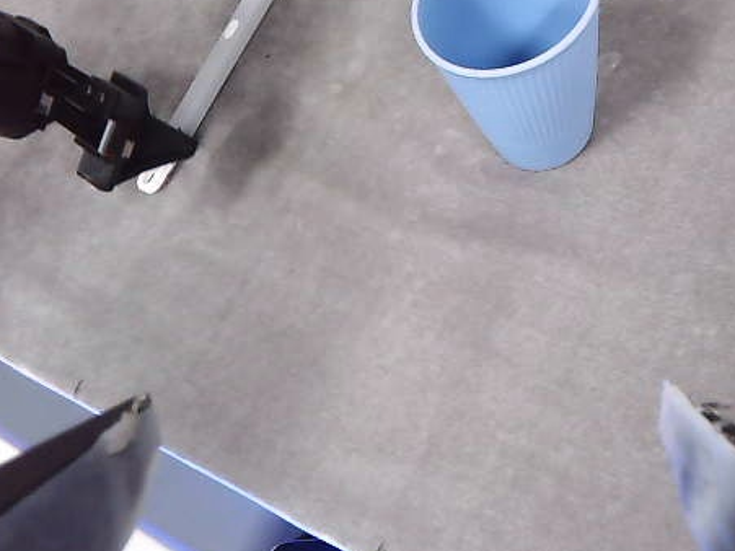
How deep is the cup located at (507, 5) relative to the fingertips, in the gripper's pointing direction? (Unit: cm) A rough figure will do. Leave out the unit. 28
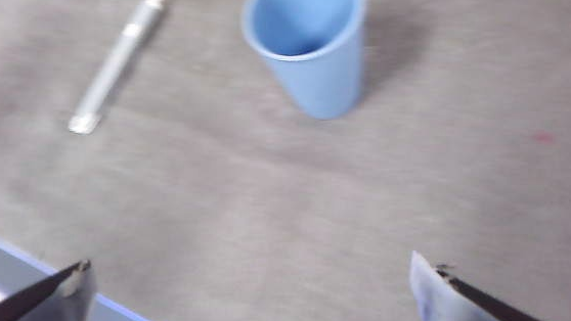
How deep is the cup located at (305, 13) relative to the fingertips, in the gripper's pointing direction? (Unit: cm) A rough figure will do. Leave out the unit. 28
